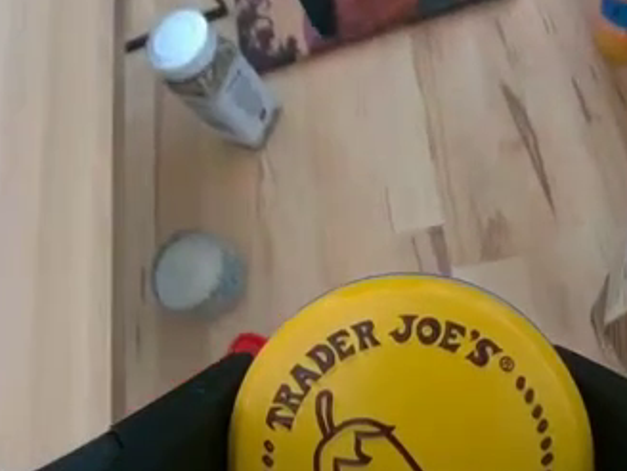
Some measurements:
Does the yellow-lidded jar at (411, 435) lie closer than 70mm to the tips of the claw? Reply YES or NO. YES
